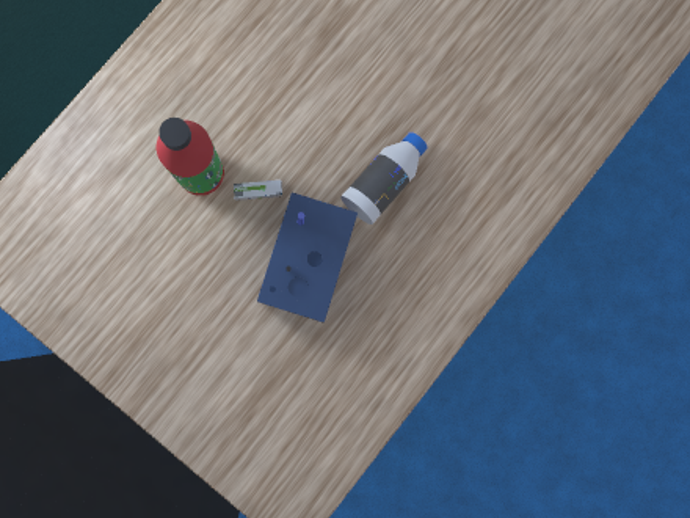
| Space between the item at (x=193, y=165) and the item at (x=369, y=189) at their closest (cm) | 15 cm |
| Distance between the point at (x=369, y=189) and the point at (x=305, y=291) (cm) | 14 cm |
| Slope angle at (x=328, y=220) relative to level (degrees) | 0° |
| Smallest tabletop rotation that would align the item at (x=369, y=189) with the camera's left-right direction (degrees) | 49° |
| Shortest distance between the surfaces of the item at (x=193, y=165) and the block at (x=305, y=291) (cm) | 9 cm |
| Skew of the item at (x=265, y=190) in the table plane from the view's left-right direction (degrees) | 6° |
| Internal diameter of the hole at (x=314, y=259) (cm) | 2 cm |
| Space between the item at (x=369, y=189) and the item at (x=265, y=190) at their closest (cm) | 7 cm |
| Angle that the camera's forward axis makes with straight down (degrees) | 7° |
